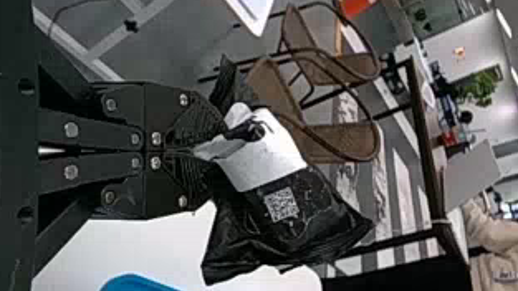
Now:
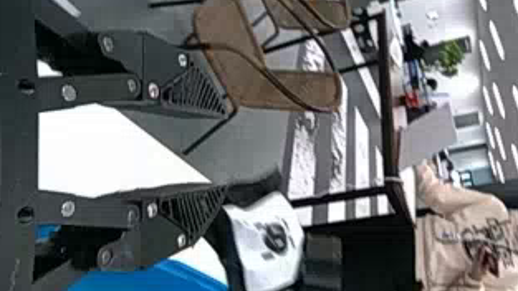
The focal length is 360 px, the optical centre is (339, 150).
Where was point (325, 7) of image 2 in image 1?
[354, 61]
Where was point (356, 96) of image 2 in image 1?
[393, 136]
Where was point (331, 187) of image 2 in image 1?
[378, 233]
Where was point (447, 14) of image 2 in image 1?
[473, 46]
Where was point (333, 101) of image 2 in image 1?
[372, 150]
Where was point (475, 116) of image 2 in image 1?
[517, 143]
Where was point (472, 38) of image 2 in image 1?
[502, 66]
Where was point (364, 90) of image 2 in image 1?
[400, 130]
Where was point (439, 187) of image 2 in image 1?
[489, 225]
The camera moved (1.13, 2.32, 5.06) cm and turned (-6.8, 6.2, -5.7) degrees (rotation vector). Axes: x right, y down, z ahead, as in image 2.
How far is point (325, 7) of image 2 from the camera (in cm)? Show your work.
In image 1: (354, 61)
Lens distortion: small
With the camera's turn undone = (354, 61) rotated by (6.8, -6.2, 5.7) degrees = (326, 14)
Disparity in y = 14 − 7 = 7 px, too small to triangulate
Depth ≈ 212.1 cm
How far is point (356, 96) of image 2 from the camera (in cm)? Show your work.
In image 1: (393, 136)
Lens distortion: small
With the camera's turn undone = (393, 136) rotated by (6.8, -6.2, 5.7) degrees = (357, 97)
Disparity in x = 357 − 356 = 1 px, too small to triangulate
Depth ≈ 509.7 cm
